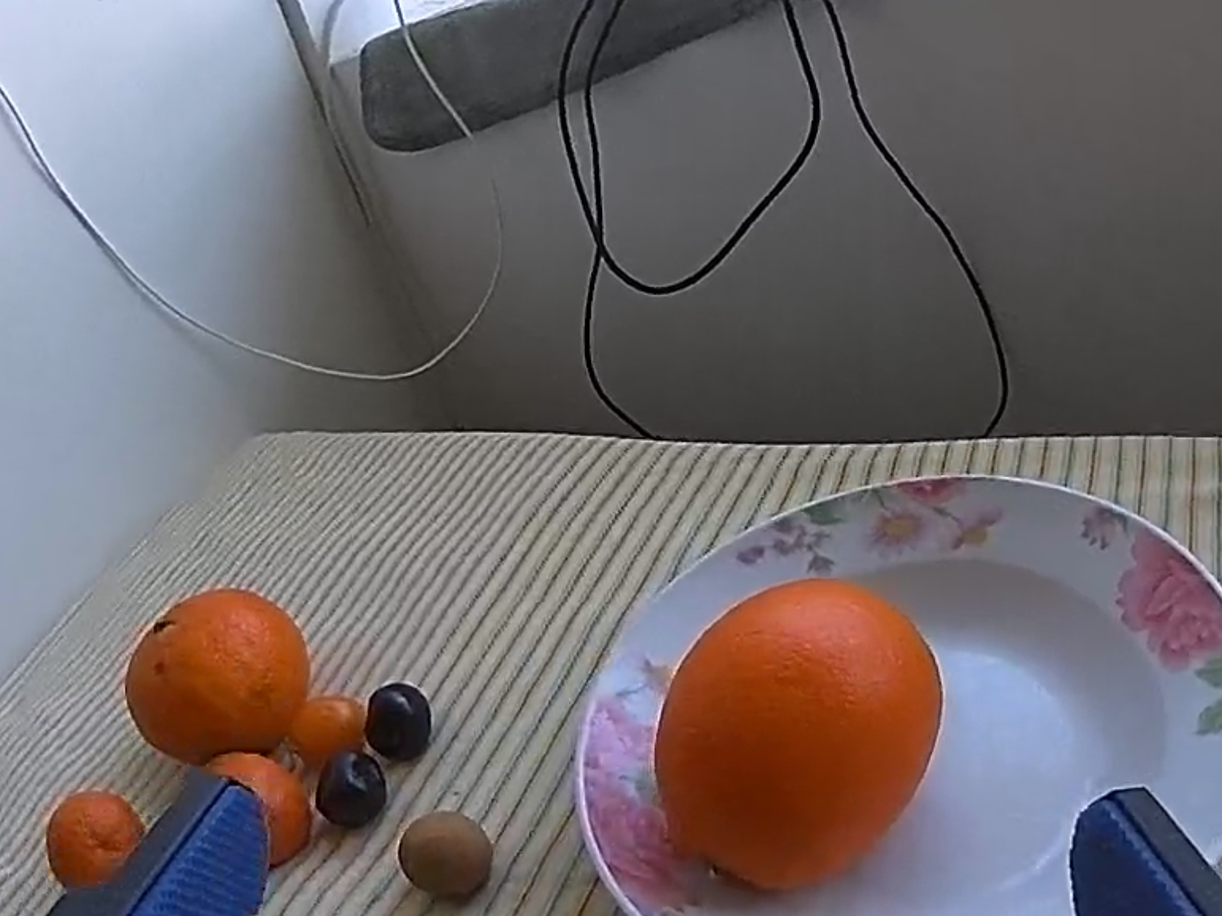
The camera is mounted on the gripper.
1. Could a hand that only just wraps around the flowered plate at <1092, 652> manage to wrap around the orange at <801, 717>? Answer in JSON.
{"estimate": "yes"}
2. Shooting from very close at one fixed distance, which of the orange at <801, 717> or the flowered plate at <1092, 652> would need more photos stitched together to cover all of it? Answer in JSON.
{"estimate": "the flowered plate"}
